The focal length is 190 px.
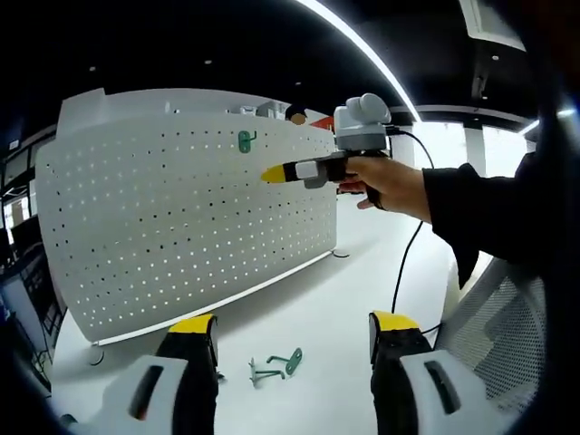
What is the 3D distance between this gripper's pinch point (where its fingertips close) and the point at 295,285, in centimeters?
31.8

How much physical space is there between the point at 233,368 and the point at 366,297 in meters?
0.28

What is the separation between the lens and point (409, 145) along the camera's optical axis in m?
4.14

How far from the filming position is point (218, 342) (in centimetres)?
25.8

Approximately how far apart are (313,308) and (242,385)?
201mm

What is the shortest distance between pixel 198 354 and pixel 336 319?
0.29 m

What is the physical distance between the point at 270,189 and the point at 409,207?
0.907 feet

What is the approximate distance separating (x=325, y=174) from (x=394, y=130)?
11.4 cm

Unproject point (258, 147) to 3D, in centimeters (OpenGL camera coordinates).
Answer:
(-6.6, 15.7, -35.9)

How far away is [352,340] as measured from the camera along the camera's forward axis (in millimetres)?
252

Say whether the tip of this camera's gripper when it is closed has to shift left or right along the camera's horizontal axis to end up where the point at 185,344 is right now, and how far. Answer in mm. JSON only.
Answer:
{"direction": "left", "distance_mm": 47}

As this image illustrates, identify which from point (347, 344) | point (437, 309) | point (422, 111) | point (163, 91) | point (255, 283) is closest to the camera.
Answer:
point (347, 344)

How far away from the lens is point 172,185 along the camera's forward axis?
0.861 ft

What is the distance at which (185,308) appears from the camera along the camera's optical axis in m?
0.30

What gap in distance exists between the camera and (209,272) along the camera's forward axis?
1.087ft

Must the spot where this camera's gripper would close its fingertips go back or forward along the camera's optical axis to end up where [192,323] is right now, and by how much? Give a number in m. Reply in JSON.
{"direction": "back", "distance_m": 0.037}

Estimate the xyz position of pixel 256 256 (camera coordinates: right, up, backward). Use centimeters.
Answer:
(-7.6, -6.6, -40.0)

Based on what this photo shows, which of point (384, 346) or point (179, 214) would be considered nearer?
point (384, 346)

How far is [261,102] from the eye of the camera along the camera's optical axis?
2942mm

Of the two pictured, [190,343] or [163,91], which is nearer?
[190,343]

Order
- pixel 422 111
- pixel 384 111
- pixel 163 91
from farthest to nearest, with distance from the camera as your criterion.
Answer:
pixel 422 111
pixel 163 91
pixel 384 111

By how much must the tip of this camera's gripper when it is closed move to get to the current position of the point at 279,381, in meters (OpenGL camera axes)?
(-0.013, -0.153, -0.066)

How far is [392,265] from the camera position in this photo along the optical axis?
1.528 ft

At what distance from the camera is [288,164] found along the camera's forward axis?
255mm

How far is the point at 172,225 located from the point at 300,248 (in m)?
0.31

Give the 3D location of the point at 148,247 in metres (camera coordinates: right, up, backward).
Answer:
(-0.233, -0.036, -0.247)
